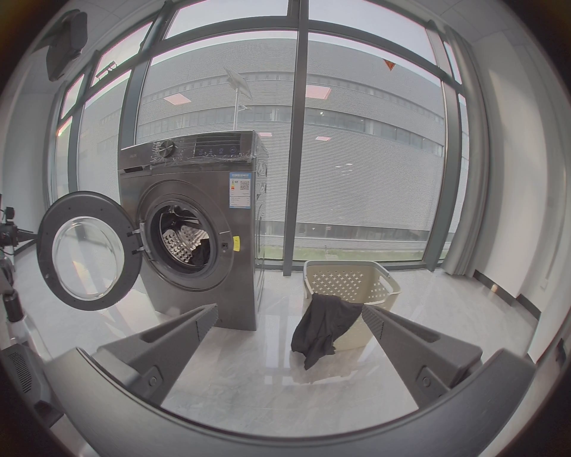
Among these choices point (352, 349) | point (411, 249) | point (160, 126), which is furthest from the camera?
point (411, 249)

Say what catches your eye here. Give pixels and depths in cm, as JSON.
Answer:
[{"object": "basket", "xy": [351, 286], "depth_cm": 72.9}, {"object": "black garment", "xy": [321, 328], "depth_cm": 45.1}]

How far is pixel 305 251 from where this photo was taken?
122.0 centimetres

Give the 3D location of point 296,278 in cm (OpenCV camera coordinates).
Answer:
(8.3, 38.1, 113.0)

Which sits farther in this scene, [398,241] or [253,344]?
[398,241]

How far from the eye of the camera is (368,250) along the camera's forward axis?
1246 mm

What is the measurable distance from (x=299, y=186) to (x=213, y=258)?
75.8cm

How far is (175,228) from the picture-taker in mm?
626

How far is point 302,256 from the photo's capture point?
1.232 meters

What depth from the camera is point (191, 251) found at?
720 mm

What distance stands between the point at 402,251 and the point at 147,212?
6.153ft

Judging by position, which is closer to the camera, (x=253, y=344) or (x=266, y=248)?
(x=253, y=344)

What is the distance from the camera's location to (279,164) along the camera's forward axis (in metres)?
1.030

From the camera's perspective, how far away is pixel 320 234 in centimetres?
118.0

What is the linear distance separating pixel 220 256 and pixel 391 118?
1490mm

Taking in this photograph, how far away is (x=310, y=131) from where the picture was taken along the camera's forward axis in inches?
36.98

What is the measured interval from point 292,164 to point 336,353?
1.040 metres

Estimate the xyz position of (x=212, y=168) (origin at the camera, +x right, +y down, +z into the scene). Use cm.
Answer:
(-22.5, -18.2, 42.7)
